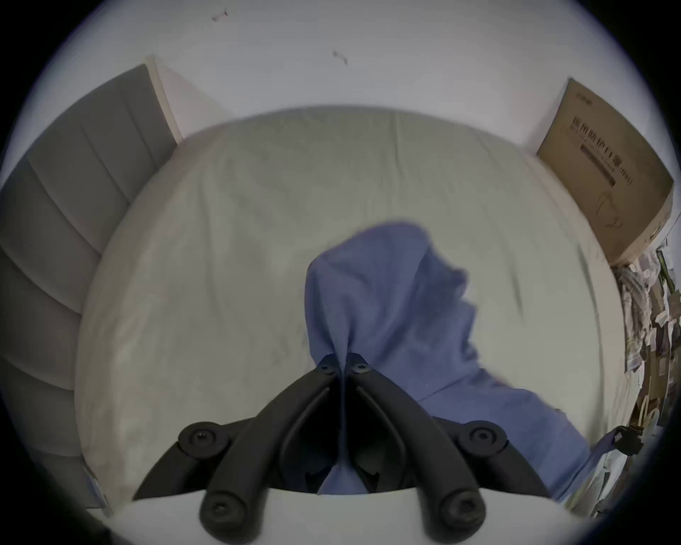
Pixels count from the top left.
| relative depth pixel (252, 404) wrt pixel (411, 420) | 9.8 centimetres. |
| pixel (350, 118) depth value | 43.0 centimetres. |
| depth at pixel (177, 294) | 19.8 centimetres. |
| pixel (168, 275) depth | 21.1 centimetres. |
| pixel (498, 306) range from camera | 19.5 centimetres. |
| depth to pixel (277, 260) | 22.1 centimetres. |
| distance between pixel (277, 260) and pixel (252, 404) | 15.4 centimetres. |
